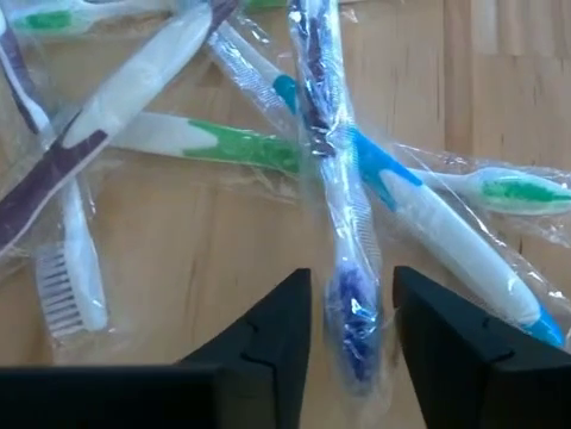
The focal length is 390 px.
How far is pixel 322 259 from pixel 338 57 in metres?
0.06

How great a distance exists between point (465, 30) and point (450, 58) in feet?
0.05

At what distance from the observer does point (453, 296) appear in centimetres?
8.1

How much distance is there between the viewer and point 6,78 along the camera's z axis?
5.40 inches

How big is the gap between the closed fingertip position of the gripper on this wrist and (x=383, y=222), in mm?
24

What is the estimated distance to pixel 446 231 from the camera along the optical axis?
0.357 feet

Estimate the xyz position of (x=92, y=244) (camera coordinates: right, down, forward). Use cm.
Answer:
(-6.4, 1.0, 13.4)

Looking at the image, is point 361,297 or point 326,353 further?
point 326,353

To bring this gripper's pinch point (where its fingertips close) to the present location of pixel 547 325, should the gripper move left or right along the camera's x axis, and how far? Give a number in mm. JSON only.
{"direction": "right", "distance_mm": 53}

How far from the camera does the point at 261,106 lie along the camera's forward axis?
0.14 m

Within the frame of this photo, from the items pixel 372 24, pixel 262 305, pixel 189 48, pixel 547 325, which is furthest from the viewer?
pixel 372 24

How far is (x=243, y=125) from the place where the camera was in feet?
0.46

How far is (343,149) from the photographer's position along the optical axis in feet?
0.37

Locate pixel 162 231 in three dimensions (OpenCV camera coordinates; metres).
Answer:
(-0.041, 0.006, 0.134)

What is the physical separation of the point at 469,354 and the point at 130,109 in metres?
0.12

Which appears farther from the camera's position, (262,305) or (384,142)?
(384,142)

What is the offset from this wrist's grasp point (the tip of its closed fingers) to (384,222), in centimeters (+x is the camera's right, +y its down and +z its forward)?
(1.1, -1.6, 1.5)

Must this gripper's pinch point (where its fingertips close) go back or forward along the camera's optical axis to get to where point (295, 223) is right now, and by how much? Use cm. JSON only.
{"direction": "forward", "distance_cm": 2.0}

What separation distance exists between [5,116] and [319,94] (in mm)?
113

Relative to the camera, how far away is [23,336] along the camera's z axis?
13.1 cm

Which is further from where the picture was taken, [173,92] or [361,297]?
[173,92]

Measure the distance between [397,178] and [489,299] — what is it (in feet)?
0.14

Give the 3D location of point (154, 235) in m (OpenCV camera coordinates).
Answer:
(-0.044, 0.007, 0.134)

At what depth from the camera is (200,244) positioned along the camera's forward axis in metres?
0.13

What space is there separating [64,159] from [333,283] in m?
0.09

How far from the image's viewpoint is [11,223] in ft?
0.42

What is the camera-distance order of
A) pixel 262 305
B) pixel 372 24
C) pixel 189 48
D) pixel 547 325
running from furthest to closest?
1. pixel 372 24
2. pixel 189 48
3. pixel 547 325
4. pixel 262 305
